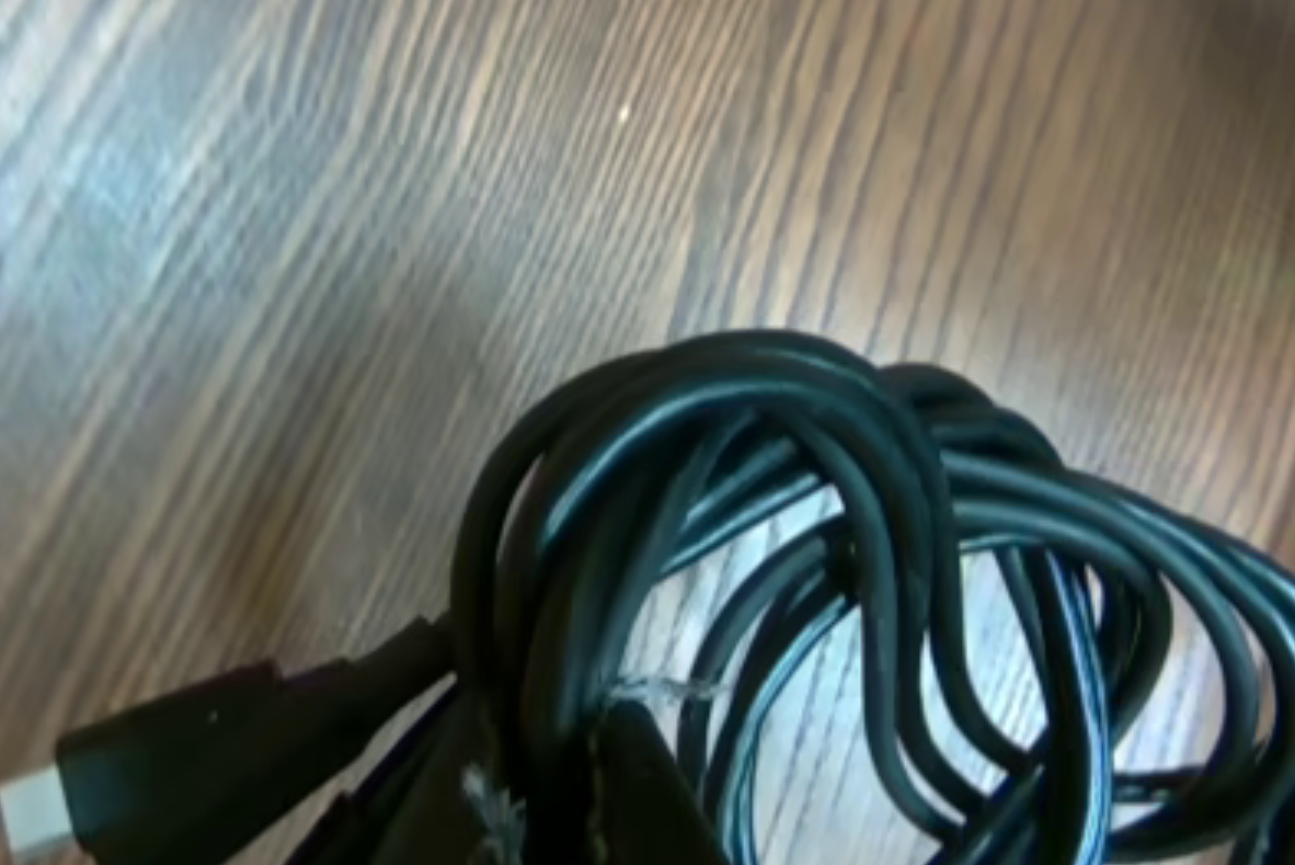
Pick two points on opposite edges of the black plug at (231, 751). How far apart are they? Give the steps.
Physical span ≈ 1.6 cm
Edge pixels: (205, 683), (262, 830)
Apparent span = √((262 - 205)² + (830 - 683)²) = 158 px
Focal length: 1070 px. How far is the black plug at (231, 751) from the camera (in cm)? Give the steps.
Distance from the camera = focal length · physical span / apparent span = 1070 · 1.6 / 158 = 10.8 cm
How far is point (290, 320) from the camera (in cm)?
20.4
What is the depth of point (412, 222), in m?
0.210
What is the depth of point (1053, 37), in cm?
25.3
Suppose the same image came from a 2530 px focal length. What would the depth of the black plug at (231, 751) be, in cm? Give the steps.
Distance from the camera = focal length · physical span / apparent span = 2530 · 1.6 / 158 = 25.6 cm
